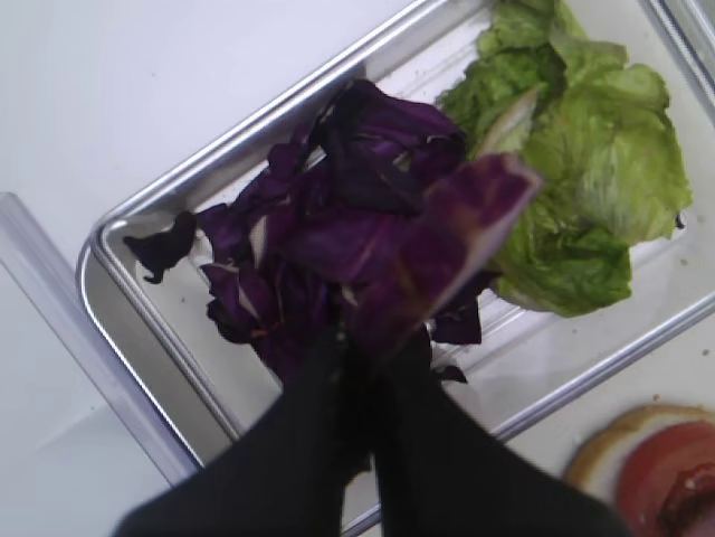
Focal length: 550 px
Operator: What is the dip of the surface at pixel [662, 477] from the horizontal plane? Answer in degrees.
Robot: 3
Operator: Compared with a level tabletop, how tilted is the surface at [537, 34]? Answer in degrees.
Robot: 23
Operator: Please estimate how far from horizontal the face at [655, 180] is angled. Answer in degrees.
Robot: 3
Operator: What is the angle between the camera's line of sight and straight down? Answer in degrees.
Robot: 9
